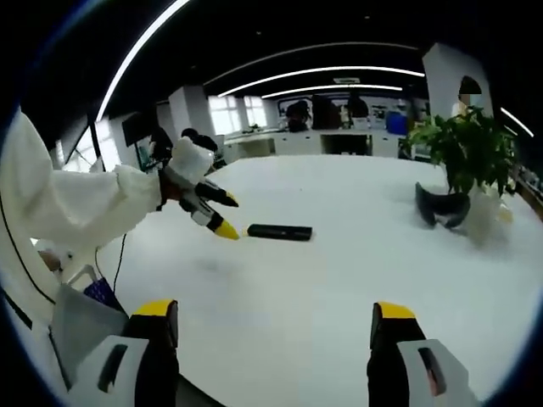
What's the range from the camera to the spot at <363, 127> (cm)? 248.4 centimetres.
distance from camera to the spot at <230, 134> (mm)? 4181 millimetres.
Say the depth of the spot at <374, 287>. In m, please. 0.239 metres.
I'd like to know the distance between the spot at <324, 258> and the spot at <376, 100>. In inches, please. 188.9 inches.
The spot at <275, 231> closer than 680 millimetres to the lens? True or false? True.
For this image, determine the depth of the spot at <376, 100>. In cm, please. 318.2 centimetres.
